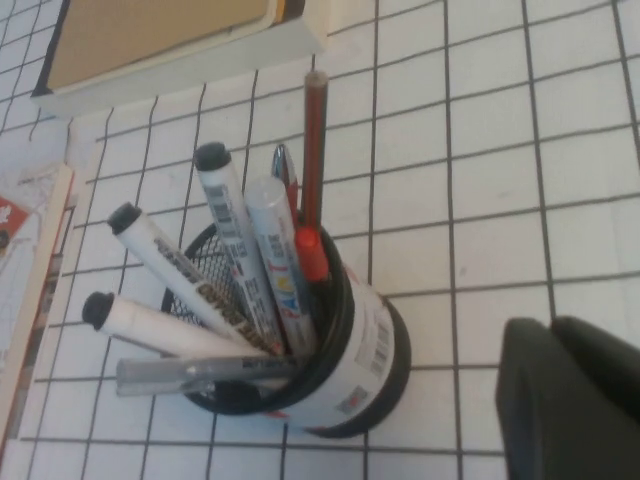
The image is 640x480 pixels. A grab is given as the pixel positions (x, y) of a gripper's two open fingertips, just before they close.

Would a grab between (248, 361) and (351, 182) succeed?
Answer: No

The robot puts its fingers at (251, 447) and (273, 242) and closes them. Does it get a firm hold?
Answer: No

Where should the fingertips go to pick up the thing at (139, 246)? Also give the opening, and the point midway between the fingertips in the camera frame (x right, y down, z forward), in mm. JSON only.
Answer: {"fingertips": [[164, 416], [187, 215]], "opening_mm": 90, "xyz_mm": [-58, 27, 261]}

